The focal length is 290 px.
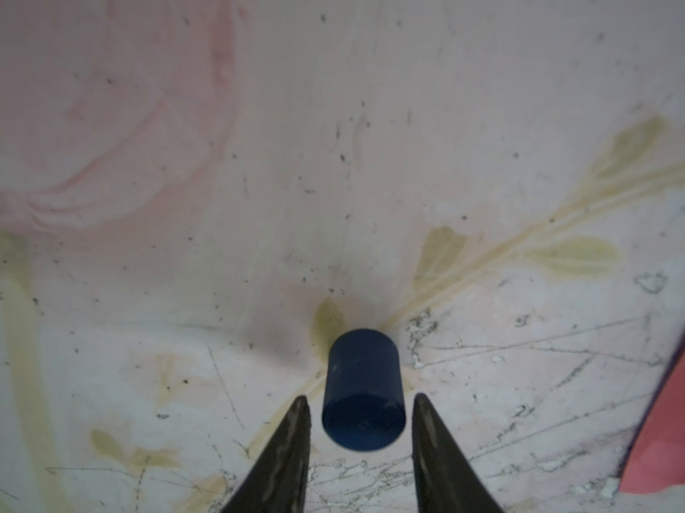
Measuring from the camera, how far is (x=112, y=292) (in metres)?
0.100

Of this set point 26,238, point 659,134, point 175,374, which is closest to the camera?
point 659,134

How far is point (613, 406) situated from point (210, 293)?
0.157 meters

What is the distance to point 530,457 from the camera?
0.406 ft

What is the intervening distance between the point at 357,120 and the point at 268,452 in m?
0.081

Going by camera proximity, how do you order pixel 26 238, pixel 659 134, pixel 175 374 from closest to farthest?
pixel 659 134 → pixel 26 238 → pixel 175 374

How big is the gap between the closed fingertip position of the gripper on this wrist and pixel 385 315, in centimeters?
3.1

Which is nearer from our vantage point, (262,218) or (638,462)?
(262,218)

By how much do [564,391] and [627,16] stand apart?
11.2cm

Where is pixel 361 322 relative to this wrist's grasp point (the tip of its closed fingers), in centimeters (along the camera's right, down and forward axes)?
(0.0, -2.7, 0.3)

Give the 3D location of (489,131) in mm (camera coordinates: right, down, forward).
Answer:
(39, -31, 72)

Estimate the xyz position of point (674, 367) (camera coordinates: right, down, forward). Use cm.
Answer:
(12.3, 3.8, 9.9)

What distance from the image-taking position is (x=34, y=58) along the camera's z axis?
0.073 meters

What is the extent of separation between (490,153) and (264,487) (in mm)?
93

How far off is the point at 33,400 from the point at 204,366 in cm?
7.4

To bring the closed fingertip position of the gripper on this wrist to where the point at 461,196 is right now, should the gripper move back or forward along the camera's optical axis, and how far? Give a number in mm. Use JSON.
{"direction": "back", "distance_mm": 17}

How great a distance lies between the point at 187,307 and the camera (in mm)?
101

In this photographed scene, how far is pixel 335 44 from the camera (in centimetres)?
6.7

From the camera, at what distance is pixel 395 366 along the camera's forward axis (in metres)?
0.094

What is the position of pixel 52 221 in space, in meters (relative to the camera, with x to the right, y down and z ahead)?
(-0.085, -0.010, 0.091)

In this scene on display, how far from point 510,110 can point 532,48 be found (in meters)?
0.013

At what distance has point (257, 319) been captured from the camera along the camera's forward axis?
101 millimetres

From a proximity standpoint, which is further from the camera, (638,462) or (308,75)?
(638,462)

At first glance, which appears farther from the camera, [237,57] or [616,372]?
[616,372]

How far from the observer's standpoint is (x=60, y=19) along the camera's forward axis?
69 millimetres

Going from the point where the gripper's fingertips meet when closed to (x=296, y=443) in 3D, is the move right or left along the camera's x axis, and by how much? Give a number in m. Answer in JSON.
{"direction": "left", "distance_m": 0.018}

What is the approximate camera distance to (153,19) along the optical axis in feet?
0.223
